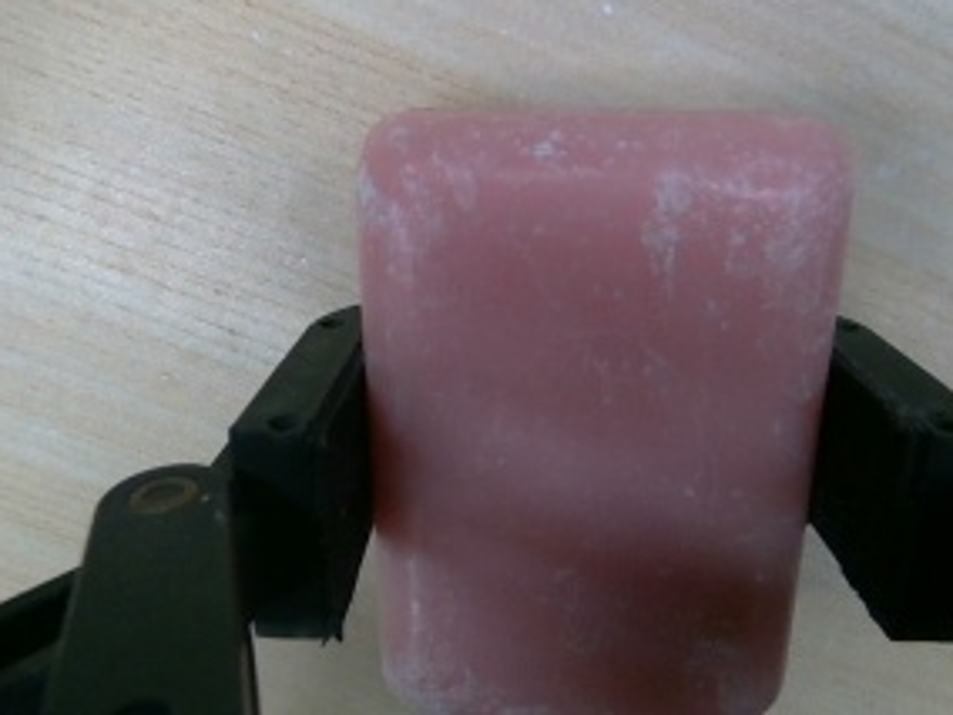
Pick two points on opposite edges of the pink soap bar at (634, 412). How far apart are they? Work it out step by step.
True size: about 4.7 cm
Edges: (374, 412), (817, 412)
Size in pixels = 817 - 374 = 443 px
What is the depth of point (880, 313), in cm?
10.6
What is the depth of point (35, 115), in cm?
10.1
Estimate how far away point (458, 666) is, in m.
0.084
